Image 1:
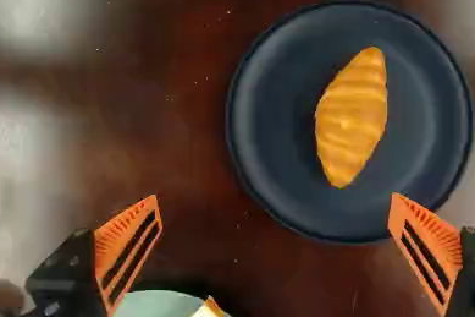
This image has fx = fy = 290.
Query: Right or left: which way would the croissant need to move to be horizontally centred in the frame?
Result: left
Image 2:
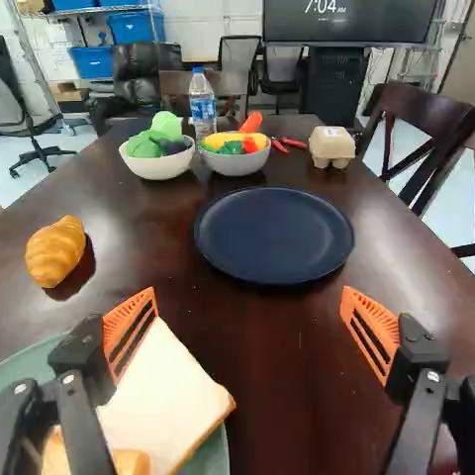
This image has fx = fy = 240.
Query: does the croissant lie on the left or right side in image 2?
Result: left
